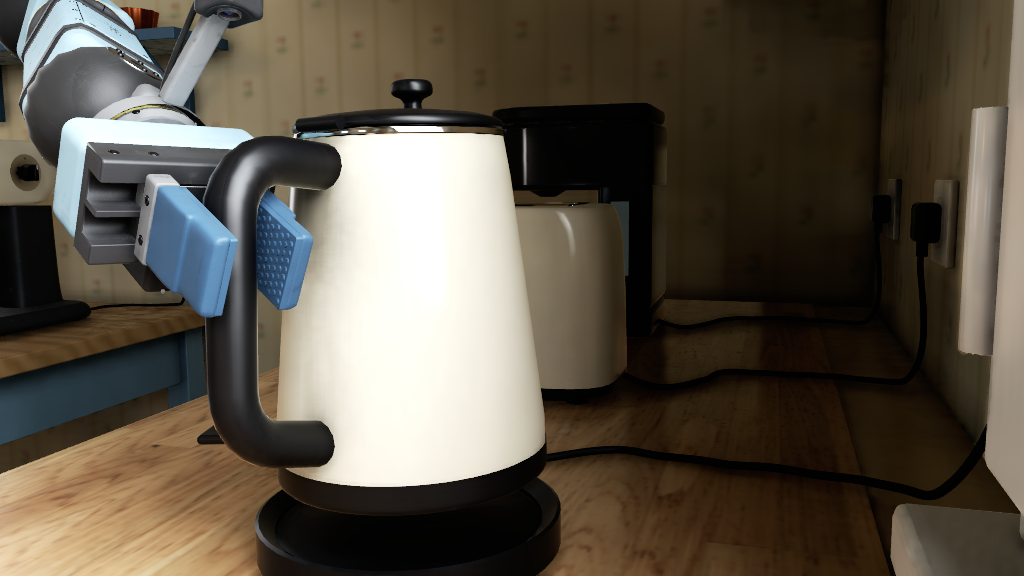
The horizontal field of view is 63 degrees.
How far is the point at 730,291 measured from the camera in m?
1.514

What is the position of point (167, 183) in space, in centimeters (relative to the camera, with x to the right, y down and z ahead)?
(-15.4, -4.7, 37.6)

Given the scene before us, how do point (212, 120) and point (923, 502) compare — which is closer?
point (923, 502)

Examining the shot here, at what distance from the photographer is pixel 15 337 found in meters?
1.480

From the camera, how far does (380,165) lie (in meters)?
0.420

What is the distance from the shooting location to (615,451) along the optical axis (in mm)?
664

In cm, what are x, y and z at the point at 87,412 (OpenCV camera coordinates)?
(-77.3, 22.7, 153.4)

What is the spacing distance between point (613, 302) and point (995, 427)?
1.855ft

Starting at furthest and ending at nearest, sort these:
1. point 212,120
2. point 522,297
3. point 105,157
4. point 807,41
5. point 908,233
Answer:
point 212,120
point 807,41
point 908,233
point 522,297
point 105,157

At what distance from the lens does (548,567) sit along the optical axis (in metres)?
0.474

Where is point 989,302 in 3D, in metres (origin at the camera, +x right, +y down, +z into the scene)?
(0.155, 0.005, 0.273)

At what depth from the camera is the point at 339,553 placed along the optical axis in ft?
1.503

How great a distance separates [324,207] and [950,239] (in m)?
0.632

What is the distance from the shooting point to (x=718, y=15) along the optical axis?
1.461m

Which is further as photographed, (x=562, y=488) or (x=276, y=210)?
(x=562, y=488)

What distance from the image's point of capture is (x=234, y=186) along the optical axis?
0.373m

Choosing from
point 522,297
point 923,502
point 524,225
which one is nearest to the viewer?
point 522,297

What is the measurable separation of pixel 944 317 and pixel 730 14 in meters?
0.791

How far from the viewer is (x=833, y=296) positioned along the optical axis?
146.3 centimetres

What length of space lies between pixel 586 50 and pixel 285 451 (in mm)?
1268

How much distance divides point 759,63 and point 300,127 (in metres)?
1.192

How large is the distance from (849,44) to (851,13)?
0.050 m

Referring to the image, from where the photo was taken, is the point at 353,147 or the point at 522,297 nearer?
the point at 353,147
